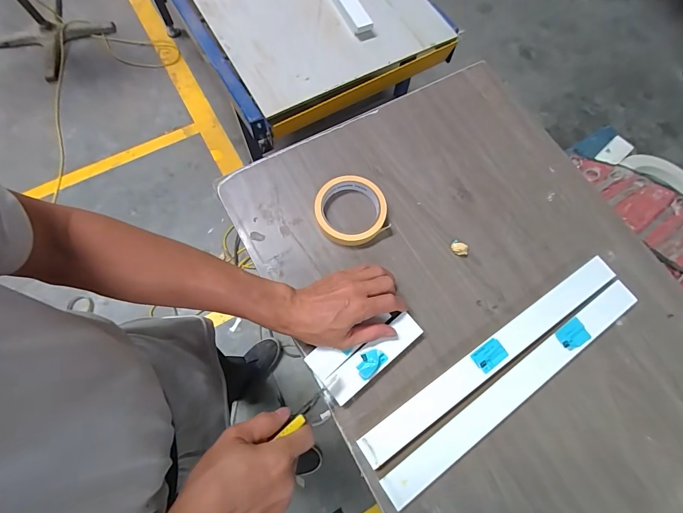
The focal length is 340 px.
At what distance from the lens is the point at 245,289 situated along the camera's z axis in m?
0.36

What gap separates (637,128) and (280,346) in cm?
197.5

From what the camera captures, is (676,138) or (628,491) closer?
(628,491)

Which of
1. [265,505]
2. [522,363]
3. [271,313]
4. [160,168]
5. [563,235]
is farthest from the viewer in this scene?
[160,168]

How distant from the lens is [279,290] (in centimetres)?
39.2

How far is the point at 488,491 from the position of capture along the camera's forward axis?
387 millimetres

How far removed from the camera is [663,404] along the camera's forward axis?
41.9 cm

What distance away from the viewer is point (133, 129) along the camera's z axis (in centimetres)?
163.7

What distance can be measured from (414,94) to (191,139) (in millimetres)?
1323

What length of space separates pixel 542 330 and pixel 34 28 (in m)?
2.66

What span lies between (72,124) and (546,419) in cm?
205.6

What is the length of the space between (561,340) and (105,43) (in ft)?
7.55

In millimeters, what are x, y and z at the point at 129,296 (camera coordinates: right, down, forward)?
(-213, 40, 345)

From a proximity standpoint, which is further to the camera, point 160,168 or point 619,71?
point 619,71

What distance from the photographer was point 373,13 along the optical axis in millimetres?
1100

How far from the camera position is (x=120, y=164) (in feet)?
5.04

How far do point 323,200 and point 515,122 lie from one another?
1.133ft

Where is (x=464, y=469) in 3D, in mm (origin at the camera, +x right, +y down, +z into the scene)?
(142, 245, 394)

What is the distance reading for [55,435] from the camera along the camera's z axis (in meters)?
0.22

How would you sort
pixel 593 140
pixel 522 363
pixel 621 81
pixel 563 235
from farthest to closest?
pixel 621 81 → pixel 593 140 → pixel 563 235 → pixel 522 363

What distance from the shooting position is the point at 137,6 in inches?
80.05

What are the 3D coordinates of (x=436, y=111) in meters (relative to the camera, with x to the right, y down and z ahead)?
(0.151, -0.230, 0.545)

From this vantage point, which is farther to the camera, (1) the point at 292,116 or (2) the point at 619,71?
(2) the point at 619,71
